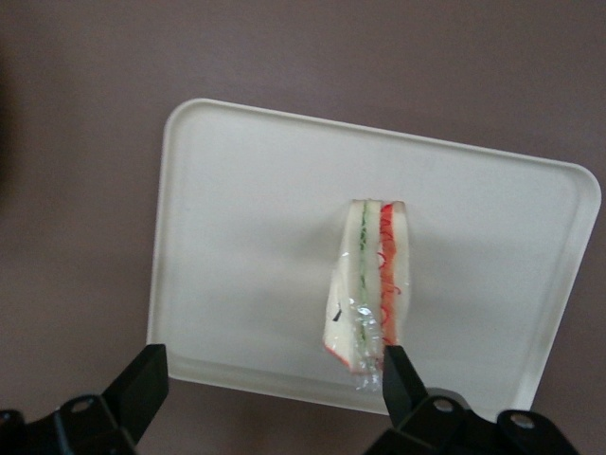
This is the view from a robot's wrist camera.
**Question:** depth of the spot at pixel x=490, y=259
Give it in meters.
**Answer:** 0.332 m

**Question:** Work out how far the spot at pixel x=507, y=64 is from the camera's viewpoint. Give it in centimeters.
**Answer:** 30.0 cm

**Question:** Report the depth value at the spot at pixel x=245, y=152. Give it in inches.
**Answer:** 12.6 in

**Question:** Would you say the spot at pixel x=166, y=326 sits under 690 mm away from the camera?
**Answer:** Yep

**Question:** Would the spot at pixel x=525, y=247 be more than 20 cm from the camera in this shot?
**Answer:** Yep

